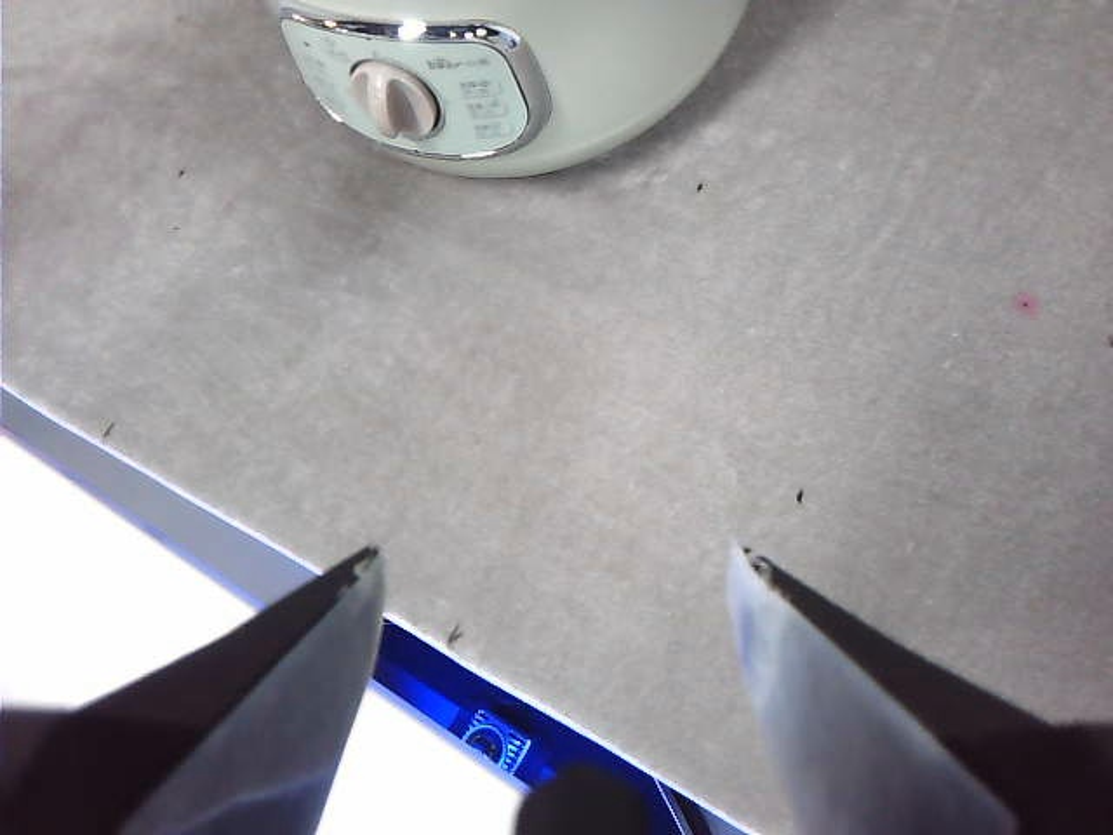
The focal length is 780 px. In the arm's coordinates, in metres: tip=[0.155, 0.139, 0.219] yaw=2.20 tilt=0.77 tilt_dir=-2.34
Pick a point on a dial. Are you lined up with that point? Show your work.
Dial: pixel (386, 103)
Spot straight below the gripper: (648, 667)
Offset right in the image ~ -0.097 m
Offset up in the image ~ 0.217 m
Image right, in the arm's axes = (cos(yaw), sin(yaw)) = (cos(2.20), sin(2.20)) = (-0.589, 0.808)
Image up, in the arm's axes = (-sin(yaw), cos(yaw)) = (-0.808, -0.589)
Move = offset right * image right + offset up * image up = -0.097 * (-0.589, 0.808) + 0.217 * (-0.808, -0.589) = (-0.118, -0.206) m
New position = tip + move = (0.155, 0.139) + (-0.118, -0.206) = (0.037, -0.067) m
Length of the move = sqrt((-0.118)**2 + (-0.206)**2) = 0.237 m
Lined up (within 0.02 m)? 0.237 >= 0.02, so no
